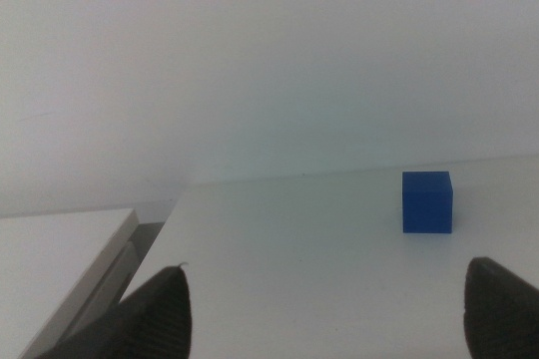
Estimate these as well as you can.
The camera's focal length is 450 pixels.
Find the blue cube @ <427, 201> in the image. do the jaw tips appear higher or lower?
Lower.
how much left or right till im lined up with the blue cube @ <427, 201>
12 centimeters to the right.
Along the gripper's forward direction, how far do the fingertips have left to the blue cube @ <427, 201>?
33 centimeters.
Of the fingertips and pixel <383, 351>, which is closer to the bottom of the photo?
Pixel <383, 351>.
